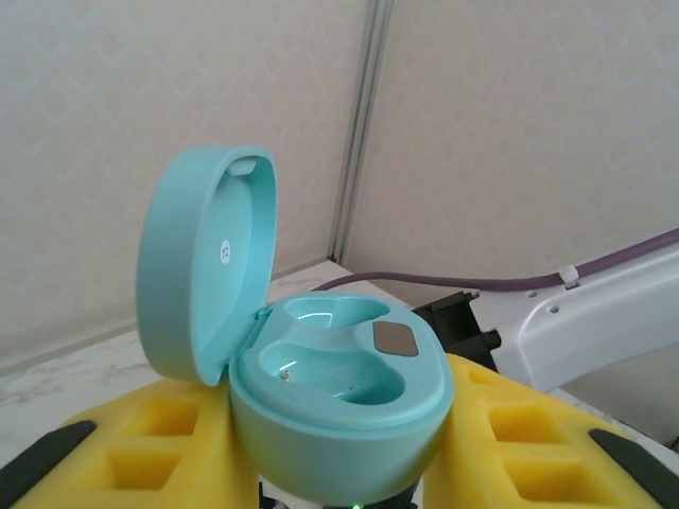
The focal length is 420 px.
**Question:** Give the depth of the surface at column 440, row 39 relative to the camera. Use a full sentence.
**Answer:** The distance from the camera to the surface at column 440, row 39 is 29.7 inches.

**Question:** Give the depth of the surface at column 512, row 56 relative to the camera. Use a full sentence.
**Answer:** The distance from the camera to the surface at column 512, row 56 is 26.9 inches.

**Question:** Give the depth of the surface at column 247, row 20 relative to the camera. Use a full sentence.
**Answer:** The distance from the camera to the surface at column 247, row 20 is 24.1 inches.

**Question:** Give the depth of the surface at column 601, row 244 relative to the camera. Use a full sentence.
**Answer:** The distance from the camera to the surface at column 601, row 244 is 26.3 inches.

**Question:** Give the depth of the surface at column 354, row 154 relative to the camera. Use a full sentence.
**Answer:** The distance from the camera to the surface at column 354, row 154 is 36.4 inches.

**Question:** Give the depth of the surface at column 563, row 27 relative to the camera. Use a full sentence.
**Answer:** The distance from the camera to the surface at column 563, row 27 is 24.7 inches.

